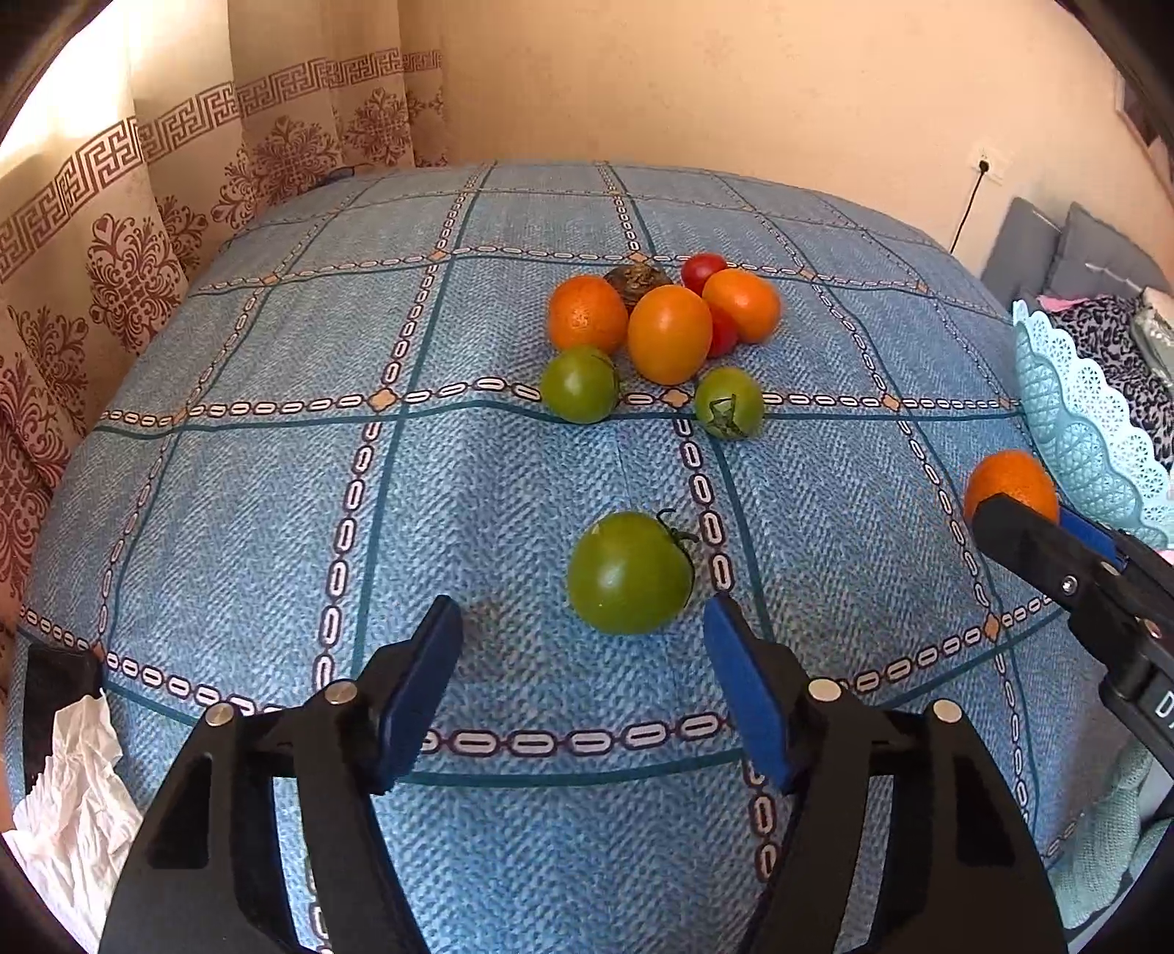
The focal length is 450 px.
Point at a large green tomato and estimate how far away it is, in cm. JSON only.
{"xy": [629, 572], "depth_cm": 11.1}
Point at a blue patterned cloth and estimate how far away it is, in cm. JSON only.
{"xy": [294, 514], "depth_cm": 14.1}
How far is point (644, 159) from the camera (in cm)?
88.4
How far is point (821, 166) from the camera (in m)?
0.836
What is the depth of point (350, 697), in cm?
7.0
